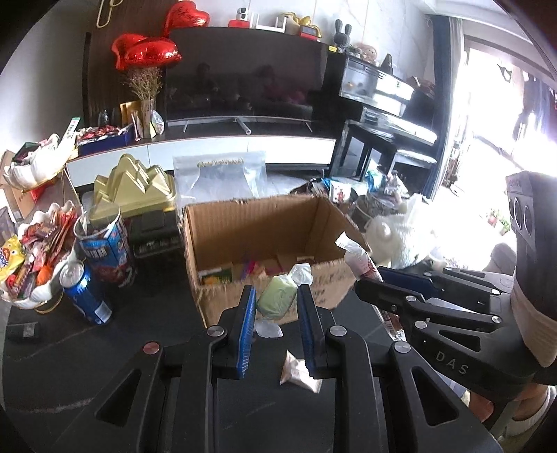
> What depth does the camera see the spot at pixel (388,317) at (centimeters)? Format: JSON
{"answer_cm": 14.1}
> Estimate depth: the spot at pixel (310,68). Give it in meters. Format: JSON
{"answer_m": 1.245}
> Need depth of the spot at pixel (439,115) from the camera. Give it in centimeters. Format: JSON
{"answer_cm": 146.7}
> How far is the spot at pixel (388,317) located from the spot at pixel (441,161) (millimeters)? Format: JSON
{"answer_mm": 2272}
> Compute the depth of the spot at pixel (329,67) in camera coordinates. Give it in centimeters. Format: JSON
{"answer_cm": 127.5}
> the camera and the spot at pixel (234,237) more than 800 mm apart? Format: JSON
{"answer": false}
